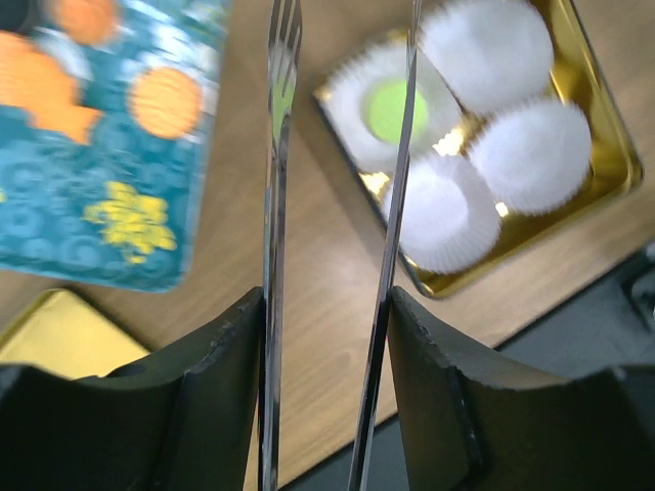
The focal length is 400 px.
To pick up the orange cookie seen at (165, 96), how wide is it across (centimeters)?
That'd be about 4.7 centimetres.
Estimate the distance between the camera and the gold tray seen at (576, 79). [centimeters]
It's 27.7 centimetres away.
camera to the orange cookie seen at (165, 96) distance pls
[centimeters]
Its depth is about 27.6 centimetres.
